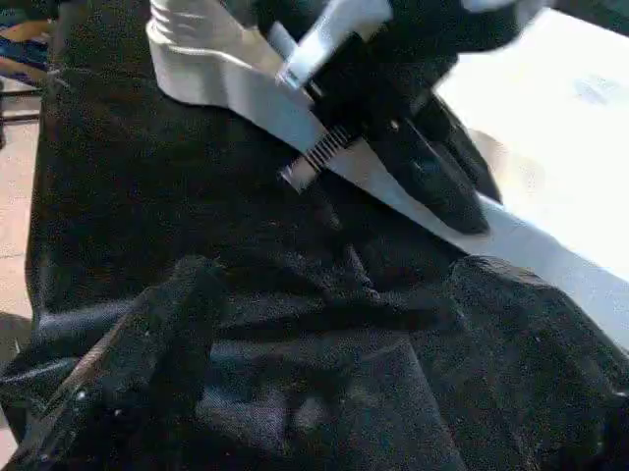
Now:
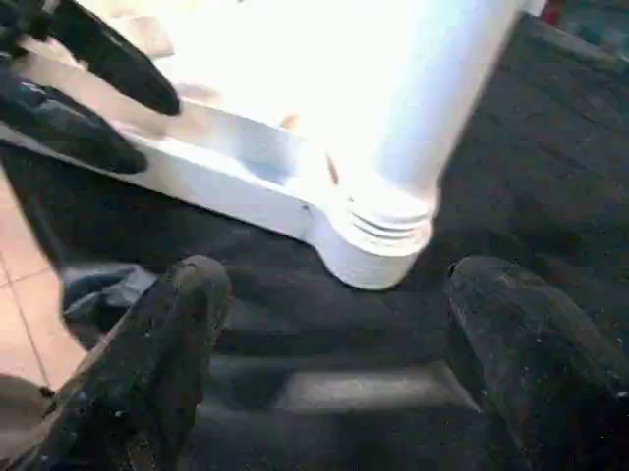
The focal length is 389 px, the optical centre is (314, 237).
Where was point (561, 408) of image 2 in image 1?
on the gripper
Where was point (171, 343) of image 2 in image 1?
on the gripper
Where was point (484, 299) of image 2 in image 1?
on the gripper
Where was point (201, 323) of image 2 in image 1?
on the gripper
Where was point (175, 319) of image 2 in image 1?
on the gripper
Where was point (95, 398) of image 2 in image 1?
on the gripper
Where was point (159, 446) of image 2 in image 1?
on the gripper
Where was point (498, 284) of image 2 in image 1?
on the gripper
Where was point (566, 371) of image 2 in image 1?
on the gripper
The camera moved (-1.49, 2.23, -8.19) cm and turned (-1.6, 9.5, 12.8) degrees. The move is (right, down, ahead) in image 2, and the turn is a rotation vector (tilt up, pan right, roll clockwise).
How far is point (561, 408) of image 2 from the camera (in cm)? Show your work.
In image 1: it moves with the camera, so can't triangulate
Depth by eye ≈ 6.6 cm
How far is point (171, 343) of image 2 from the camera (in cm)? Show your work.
In image 1: it moves with the camera, so can't triangulate
Depth by eye ≈ 6.8 cm
